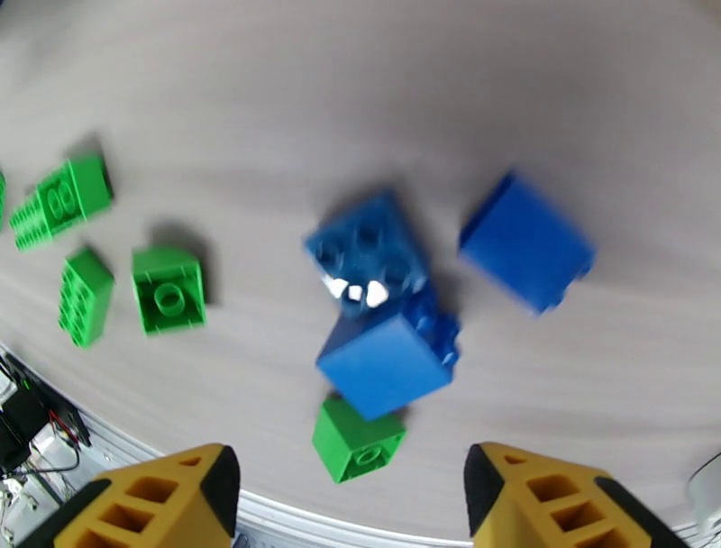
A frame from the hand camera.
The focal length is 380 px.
### If the robot exchanged the positions of the green brick near (354, 446) and the blue lego near (516, 238), would the blue lego near (516, 238) appear on the left or right of the green brick near (354, 446)?
left

### Tearing strips off a print of this image starting at its top, which of the green brick near (354, 446) or the blue lego near (516, 238) is torn away first?
the blue lego

### Panning a tight window horizontally from the blue brick near (369, 258) toward the blue lego near (516, 238): is that a pan to the right or left?
right

### If the green lego near (88, 282) slid straight toward the gripper, which way would it move across this image, left or right?
right

### From the wrist camera's view, if the gripper slides right, is it moving away from or toward the green lego near (88, 282)?
away from

